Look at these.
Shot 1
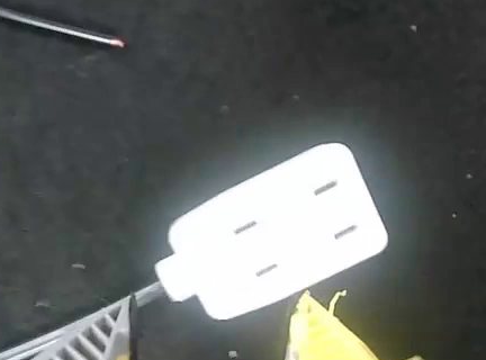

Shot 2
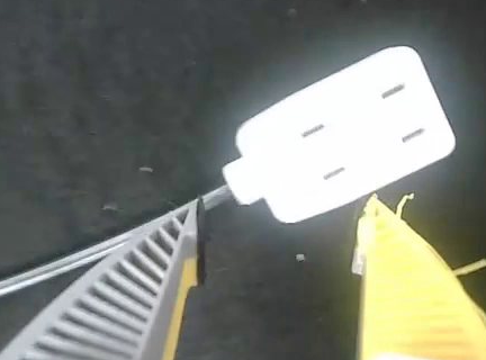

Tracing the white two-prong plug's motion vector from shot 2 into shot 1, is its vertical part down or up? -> Down
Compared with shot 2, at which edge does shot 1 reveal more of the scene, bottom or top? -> Top
